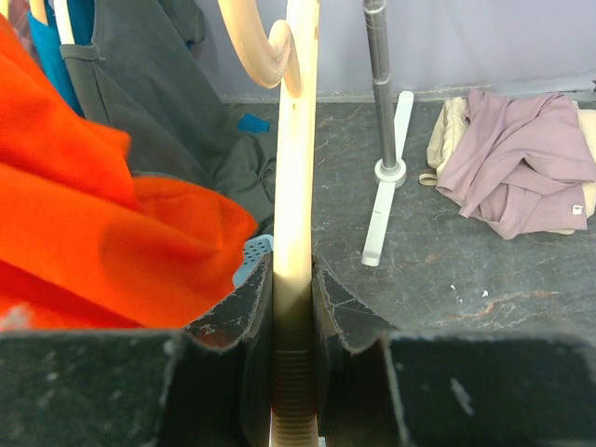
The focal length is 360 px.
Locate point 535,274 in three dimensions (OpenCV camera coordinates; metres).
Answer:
(0.367, 0.077, 0.556)

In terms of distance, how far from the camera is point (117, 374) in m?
0.032

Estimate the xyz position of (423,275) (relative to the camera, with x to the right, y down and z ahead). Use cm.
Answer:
(20.5, 8.3, 59.4)

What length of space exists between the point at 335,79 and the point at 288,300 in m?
0.708

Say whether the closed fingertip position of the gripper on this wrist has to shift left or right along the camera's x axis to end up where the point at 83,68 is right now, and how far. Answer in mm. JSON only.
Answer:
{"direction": "left", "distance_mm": 192}

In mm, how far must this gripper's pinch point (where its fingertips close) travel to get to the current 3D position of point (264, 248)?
448

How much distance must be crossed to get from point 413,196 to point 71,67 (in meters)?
0.536

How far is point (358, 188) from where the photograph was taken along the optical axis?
0.687m

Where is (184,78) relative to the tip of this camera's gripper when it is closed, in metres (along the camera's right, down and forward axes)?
(-0.167, -0.235, 0.390)

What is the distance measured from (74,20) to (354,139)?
0.501 metres

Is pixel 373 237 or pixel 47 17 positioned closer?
pixel 47 17

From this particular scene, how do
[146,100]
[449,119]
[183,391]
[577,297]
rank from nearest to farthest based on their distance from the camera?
[183,391], [146,100], [577,297], [449,119]

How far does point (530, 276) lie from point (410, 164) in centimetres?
27.4

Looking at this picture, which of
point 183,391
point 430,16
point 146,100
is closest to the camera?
point 183,391

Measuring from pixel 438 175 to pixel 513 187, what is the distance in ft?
0.370

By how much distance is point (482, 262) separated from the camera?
0.580 m

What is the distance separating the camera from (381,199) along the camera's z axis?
25.42 inches

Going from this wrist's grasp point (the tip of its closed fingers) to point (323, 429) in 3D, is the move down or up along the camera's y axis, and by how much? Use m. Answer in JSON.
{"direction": "down", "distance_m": 0.031}

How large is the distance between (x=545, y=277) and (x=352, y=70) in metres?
0.495

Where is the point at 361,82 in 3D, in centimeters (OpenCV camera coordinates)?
(13.0, -28.8, 73.4)

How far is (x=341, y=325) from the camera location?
0.080 meters

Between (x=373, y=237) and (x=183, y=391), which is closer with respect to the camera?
(x=183, y=391)

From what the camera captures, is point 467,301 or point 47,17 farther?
point 467,301

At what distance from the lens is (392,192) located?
64.7 cm

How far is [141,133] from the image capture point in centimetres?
37.2

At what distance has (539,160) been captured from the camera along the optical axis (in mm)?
556

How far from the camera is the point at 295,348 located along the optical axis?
11.0 centimetres
